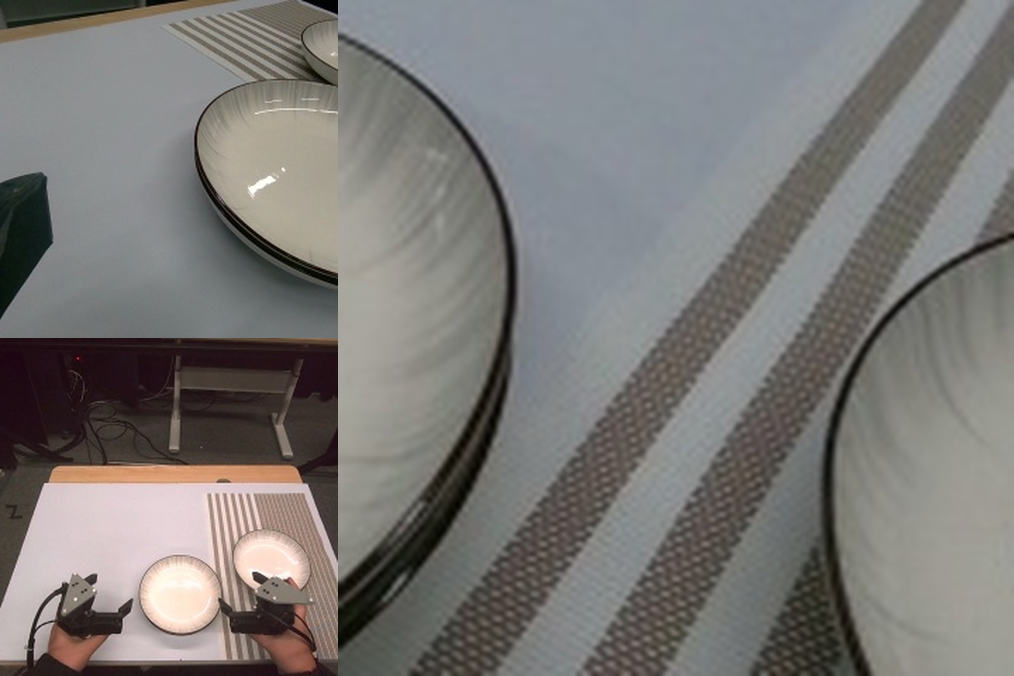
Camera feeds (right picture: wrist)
<question>What depth does the camera see the single plate @ (951, 548) at? Use cm. A rough figure will do. Number only.</question>
<answer>21</answer>
<question>Distance, point (922, 658) to point (538, 280)? Use cm. A rough figure will do. Number only.</question>
<answer>11</answer>
<question>Estimate the distance from the camera to point (569, 569). Use cm. A rough figure will do. Number only.</question>
<answer>19</answer>
